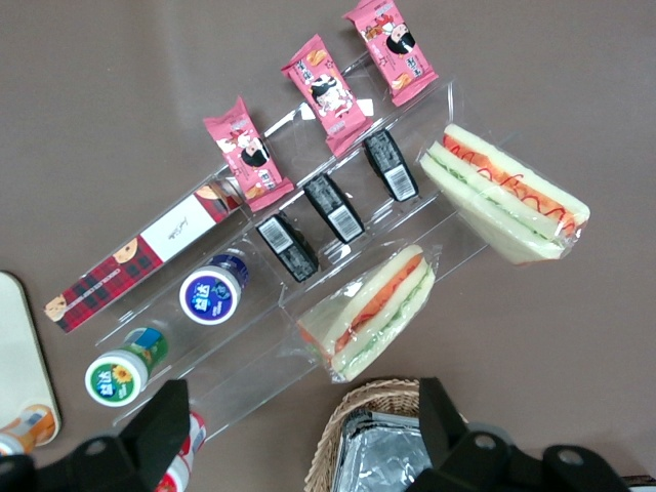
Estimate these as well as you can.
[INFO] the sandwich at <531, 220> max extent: 14.9 cm
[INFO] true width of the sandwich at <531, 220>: 6.6 cm
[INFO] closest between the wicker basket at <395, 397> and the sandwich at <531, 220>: The sandwich
